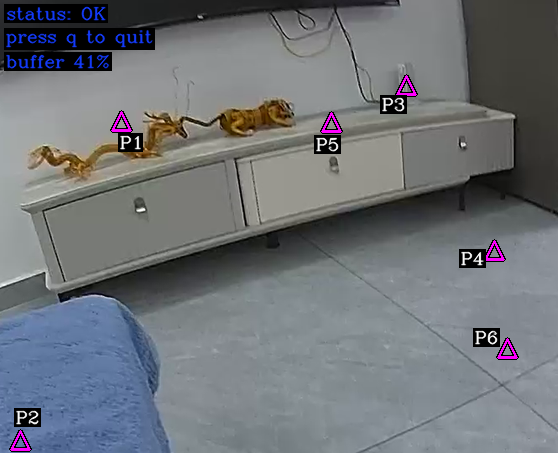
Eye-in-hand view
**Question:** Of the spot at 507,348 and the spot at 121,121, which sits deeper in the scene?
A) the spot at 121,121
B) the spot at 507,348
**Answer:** A

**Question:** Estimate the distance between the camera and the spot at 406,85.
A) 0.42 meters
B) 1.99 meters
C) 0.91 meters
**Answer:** B

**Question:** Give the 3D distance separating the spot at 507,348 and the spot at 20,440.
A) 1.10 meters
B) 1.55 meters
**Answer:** A

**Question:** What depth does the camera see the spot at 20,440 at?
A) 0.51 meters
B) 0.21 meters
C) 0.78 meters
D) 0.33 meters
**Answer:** D

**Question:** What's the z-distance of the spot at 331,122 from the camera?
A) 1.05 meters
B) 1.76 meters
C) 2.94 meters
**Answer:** B

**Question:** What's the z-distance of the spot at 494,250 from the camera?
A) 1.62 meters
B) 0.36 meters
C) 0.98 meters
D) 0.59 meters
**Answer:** A

